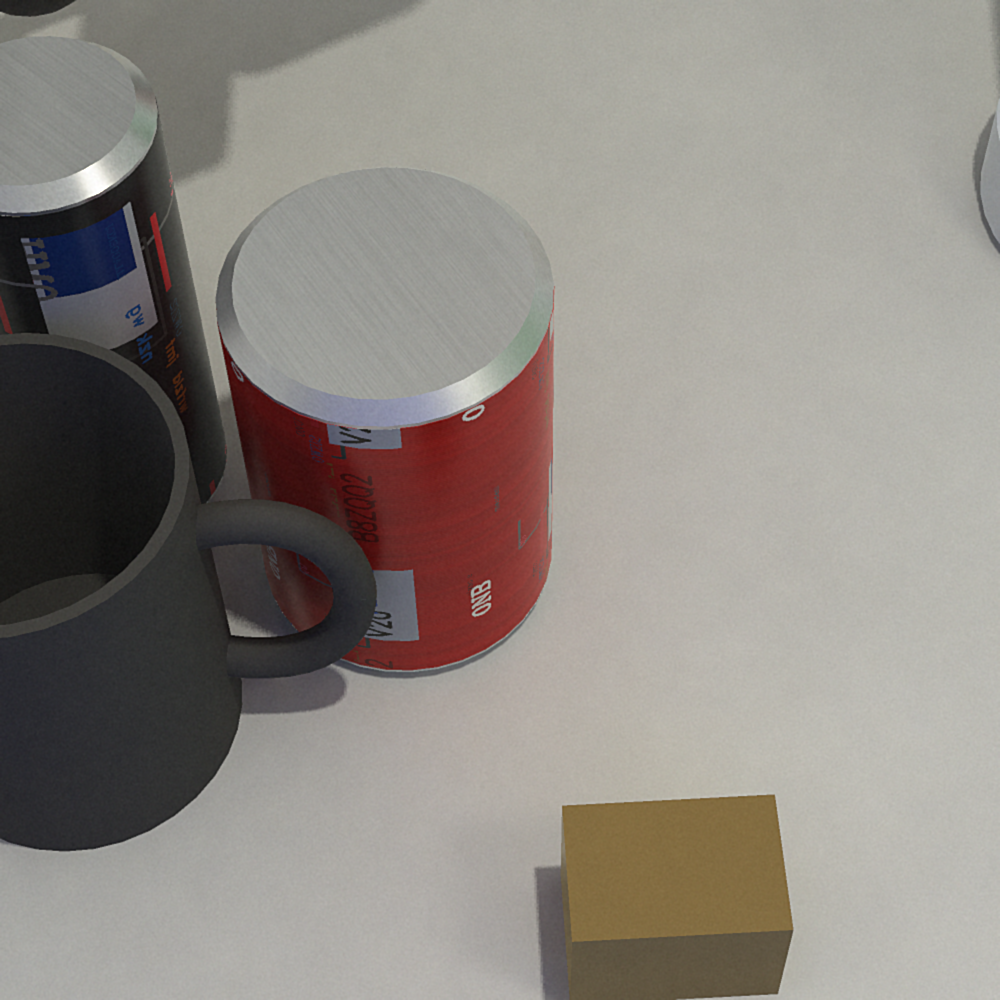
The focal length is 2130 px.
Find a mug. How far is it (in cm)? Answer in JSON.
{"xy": [154, 637], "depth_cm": 45.4}
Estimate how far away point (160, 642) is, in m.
0.458
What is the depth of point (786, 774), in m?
0.515
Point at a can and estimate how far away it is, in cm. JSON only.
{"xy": [100, 226], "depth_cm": 45.8}
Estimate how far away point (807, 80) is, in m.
0.649
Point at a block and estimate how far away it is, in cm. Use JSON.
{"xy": [674, 899], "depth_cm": 45.8}
